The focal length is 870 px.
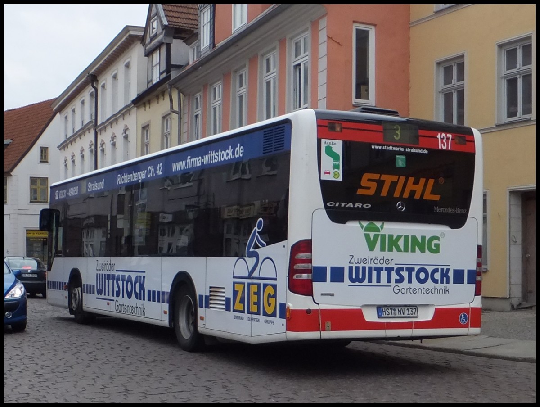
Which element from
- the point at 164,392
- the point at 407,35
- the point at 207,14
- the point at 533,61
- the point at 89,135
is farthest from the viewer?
the point at 89,135

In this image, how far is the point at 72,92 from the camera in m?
52.5

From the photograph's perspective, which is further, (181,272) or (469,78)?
(469,78)

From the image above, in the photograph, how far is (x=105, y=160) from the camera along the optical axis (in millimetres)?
44688

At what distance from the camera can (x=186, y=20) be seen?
3641cm

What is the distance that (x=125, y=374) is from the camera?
999 cm

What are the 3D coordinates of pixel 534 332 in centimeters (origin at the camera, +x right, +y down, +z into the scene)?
(442, 215, 1446)

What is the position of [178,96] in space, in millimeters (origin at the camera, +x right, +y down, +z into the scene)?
(-3526, -4115, 33344)

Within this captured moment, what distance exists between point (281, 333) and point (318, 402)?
1681 millimetres

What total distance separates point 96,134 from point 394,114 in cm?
3776

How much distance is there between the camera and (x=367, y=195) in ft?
32.4

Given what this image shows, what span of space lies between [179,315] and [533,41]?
10.5 metres

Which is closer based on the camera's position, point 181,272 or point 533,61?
point 181,272

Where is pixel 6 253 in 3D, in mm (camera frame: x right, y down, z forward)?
(-18366, 3504, 60469)

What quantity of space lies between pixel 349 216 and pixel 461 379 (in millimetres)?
2194

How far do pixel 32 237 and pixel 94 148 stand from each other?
16407 millimetres

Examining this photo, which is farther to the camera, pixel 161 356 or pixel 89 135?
pixel 89 135

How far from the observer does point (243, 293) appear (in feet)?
34.8

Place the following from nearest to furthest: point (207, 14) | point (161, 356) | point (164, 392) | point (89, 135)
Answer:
1. point (164, 392)
2. point (161, 356)
3. point (207, 14)
4. point (89, 135)

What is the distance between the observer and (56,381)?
948 cm

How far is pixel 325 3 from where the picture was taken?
2175cm

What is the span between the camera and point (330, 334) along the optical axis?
9555 millimetres

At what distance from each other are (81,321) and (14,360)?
631 cm
